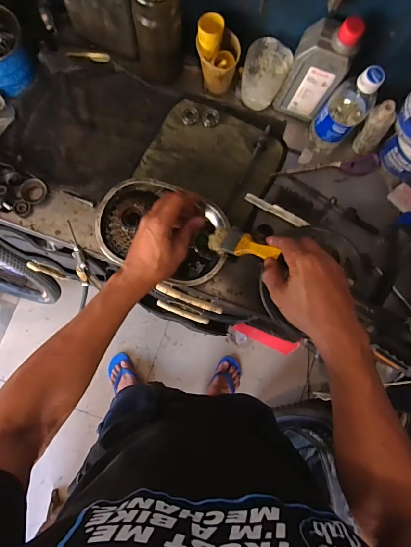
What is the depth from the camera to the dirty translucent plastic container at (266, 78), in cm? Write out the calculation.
Opposite edges: (278, 40), (246, 107)
Actual size parallel to the image plane ≈ 12.6 cm
Size in the image = √((278 − 246)² + (107 − 40)²) = 74 px
Focal length ≈ 350 px
Depth = focal length × actual size ÷ size in the image = 350 × 12.6 ÷ 74 = 59.6 cm
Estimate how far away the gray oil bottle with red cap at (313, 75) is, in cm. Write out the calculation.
Opposite edges: (347, 17), (302, 120)
Actual size parallel to the image plane ≈ 18.0 cm
Size in the image = √((347 − 302)² + (120 − 17)²) = 112 px
Depth = focal length × actual size ÷ size in the image = 350 × 18.0 ÷ 112 = 56.2 cm
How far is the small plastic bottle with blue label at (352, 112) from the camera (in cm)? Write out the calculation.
Opposite edges: (383, 68), (313, 149)
Actual size parallel to the image plane ≈ 17.2 cm
Size in the image = √((383 − 313)² + (149 − 68)²) = 107 px
Depth = focal length × actual size ÷ size in the image = 350 × 17.2 ÷ 107 = 56.3 cm
